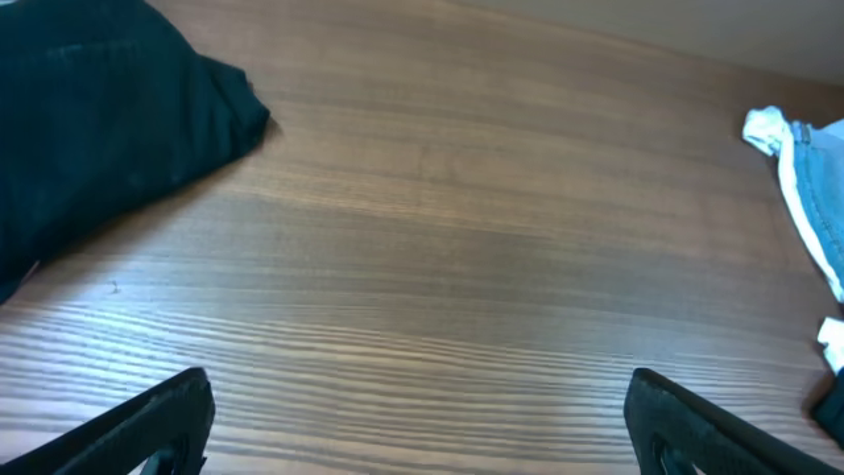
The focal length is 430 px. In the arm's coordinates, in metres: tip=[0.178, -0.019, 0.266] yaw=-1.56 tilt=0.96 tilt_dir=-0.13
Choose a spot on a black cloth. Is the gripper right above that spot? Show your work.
Black cloth: pixel (129, 114)
Going straight down, the gripper lands at: (349, 443)
Gap right in the picture ≈ -0.218 m
Gap up in the picture ≈ 0.253 m
Picture right, in the arm's axes = (cos(yaw), sin(yaw)) = (cos(-1.56), sin(-1.56)) = (0.011, -1.000)
Picture up, in the arm's axes = (-sin(yaw), cos(yaw)) = (1.000, 0.011)
Move = gap right × picture right + gap up × picture up = -0.218 × (0.011, -1.000) + 0.253 × (1.000, 0.011) = (0.251, 0.221) m
New position = tip + move = (0.178, -0.019) + (0.251, 0.221) = (0.429, 0.202) m
Length of the move = √(0.251² + 0.221²) = 0.334 m
Lined up (within 0.02 m)? 0.334 ≥ 0.02, so no
